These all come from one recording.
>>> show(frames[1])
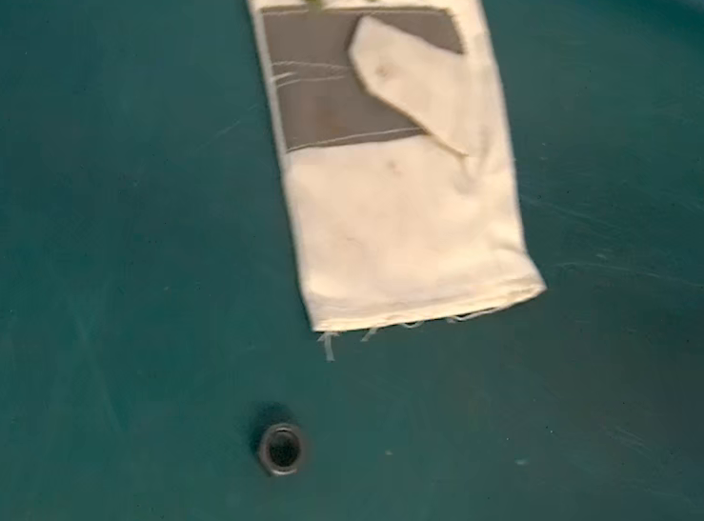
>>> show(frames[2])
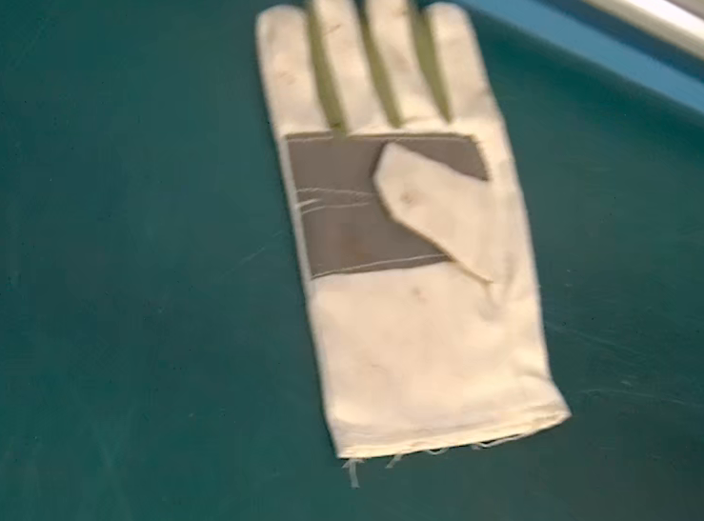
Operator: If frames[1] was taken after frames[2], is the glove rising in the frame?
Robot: yes
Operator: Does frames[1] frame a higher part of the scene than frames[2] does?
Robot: no
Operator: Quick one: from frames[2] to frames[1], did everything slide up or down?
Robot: up
